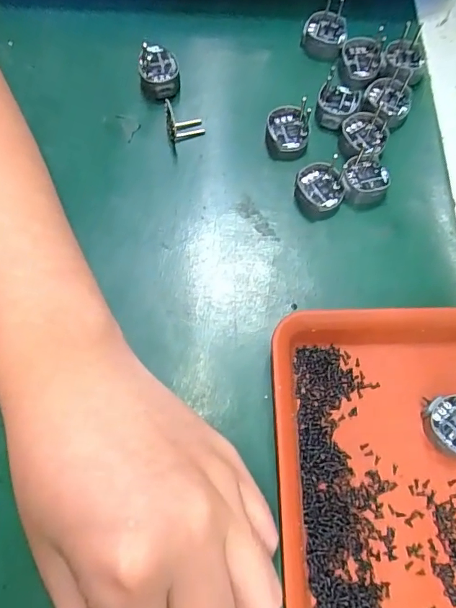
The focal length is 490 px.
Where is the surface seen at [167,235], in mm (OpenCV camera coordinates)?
(-35, -40, 279)

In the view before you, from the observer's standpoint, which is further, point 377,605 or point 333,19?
point 333,19

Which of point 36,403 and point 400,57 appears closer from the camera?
point 36,403

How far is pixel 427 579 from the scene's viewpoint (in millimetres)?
218

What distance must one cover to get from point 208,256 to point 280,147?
0.082 meters

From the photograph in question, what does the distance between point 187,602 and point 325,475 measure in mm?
90

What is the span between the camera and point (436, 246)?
0.277m

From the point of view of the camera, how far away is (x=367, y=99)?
0.296 m

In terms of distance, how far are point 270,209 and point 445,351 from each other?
121 millimetres

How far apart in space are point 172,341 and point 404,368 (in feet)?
0.392

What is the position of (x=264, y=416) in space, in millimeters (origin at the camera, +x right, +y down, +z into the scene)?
(18, 56, 243)

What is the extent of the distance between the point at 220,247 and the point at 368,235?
87 mm

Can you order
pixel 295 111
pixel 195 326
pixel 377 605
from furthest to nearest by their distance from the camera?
pixel 295 111 → pixel 195 326 → pixel 377 605

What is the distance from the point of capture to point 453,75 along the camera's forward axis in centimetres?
31.6

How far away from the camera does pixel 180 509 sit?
16.7 cm

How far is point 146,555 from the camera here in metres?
0.152

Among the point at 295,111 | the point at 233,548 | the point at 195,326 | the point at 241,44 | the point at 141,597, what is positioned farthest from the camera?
the point at 241,44

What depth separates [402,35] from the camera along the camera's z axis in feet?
1.013

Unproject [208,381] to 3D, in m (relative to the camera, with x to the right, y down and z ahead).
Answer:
(-0.010, 0.039, 0.248)

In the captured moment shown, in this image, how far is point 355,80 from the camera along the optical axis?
30.8 centimetres

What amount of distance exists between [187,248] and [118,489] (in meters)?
0.144

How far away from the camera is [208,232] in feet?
0.912
